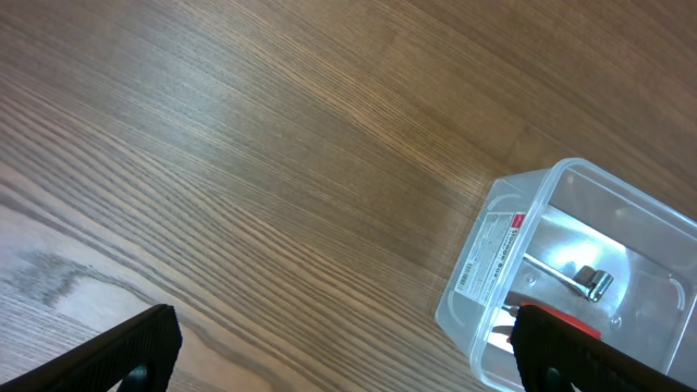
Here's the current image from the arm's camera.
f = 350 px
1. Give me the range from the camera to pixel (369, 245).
Looks like 13.3 inches.
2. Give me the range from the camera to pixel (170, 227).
Looks like 12.1 inches.
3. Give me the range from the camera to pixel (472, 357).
Looks like 10.0 inches.
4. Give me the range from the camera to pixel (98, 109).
Looks like 11.7 inches.
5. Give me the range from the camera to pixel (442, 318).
Looks like 13.5 inches.
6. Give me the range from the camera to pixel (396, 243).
Looks like 13.5 inches.
